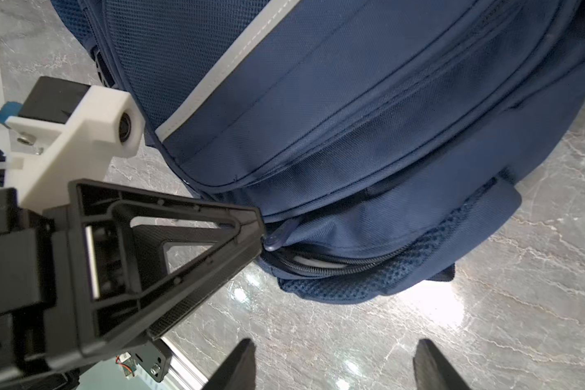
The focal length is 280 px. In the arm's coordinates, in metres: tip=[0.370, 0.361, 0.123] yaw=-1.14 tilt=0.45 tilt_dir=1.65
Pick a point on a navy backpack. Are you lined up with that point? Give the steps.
Navy backpack: at (354, 95)
Where the gripper would land: (379, 263)
Gap right in the picture ≈ -0.015 m
Gap up in the picture ≈ 0.081 m
Picture right, in the arm's axes = (cos(yaw), sin(yaw)) = (cos(-1.14), sin(-1.14)) = (0.418, -0.909)
Picture up, in the arm's axes = (-sin(yaw), cos(yaw)) = (0.909, 0.418)
Move = gap right * picture right + gap up * picture up = -0.015 * (0.418, -0.909) + 0.081 * (0.909, 0.418) = (0.067, 0.047) m
New position = tip + move = (0.370, 0.361) + (0.067, 0.047) = (0.437, 0.408) m
Length of the move = sqrt(0.067^2 + 0.047^2) = 0.082 m
Lined up (within 0.02 m)? 0.082 >= 0.02, so no
